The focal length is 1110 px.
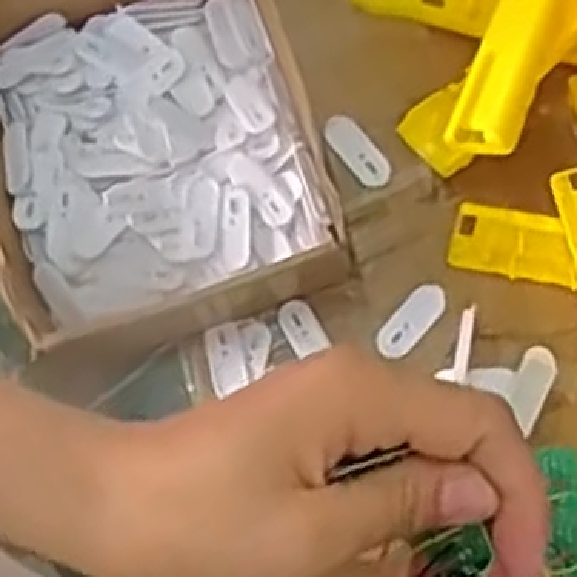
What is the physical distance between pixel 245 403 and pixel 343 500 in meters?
0.037

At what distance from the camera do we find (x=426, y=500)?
306mm

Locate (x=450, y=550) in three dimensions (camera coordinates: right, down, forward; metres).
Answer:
(0.046, 0.075, 0.321)

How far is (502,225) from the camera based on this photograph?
614 mm

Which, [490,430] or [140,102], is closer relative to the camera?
[490,430]

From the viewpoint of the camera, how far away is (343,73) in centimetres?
66.9

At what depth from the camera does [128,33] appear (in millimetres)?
665

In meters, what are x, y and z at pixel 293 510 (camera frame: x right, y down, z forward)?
(0.001, 0.057, 0.288)

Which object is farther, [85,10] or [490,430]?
[85,10]

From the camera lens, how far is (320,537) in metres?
0.289

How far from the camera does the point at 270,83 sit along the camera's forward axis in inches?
26.09

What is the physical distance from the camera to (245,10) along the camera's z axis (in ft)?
2.221

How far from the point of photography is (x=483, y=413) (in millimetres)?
300

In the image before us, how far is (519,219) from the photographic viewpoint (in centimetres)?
61.2

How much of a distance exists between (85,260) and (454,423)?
0.371 metres

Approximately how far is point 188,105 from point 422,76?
0.141 meters

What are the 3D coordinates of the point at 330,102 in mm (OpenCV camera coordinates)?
(25, -112, 668)

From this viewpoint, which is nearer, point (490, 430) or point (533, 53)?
point (490, 430)

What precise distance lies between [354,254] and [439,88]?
11.3 centimetres

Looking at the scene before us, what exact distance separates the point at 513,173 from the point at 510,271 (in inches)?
2.52

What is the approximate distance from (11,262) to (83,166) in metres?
0.076
